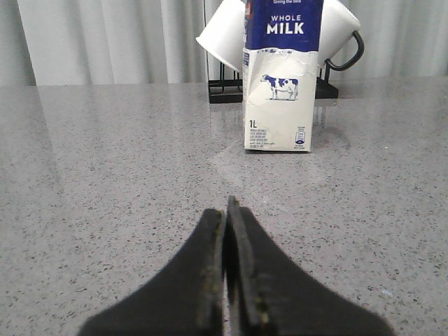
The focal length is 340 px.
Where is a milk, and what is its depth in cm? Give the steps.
Location: (282, 27)
Opposite edges: (243, 72), (316, 76)
Apparent size = sqrt((316 - 243)**2 + (76 - 72)**2) = 73 px
Actual size ~ 7.4 cm
Depth = focal length * actual size / apparent size = 340 * 7.4 / 73 = 34.5 cm
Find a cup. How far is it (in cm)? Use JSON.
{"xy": [221, 36], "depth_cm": 52.2}
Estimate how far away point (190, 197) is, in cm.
30.5
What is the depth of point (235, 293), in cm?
9.2
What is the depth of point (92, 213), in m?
0.286
